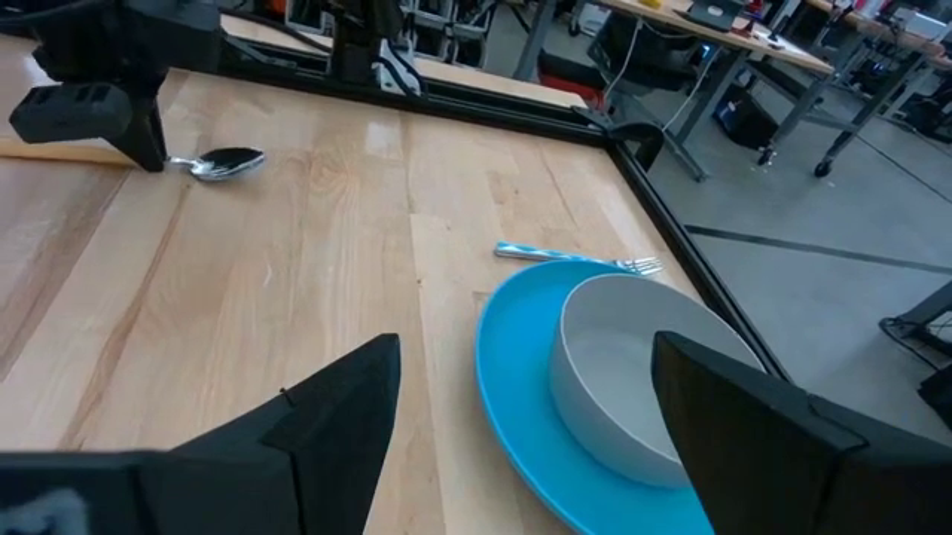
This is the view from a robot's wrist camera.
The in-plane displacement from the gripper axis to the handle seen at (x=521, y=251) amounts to 1.2 in to the right and 3.4 in down.
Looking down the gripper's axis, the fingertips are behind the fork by 15.3 in.
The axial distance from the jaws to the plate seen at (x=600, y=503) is 4.9 in.
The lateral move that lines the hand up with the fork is 6.8 in to the right.
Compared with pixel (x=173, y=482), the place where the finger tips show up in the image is higher.
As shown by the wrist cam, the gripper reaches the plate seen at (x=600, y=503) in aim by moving down.
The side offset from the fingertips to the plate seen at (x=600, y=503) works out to 2.5 in to the right.
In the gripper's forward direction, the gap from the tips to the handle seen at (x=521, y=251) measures 13.2 in.
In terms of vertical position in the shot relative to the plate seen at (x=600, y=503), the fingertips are further up.
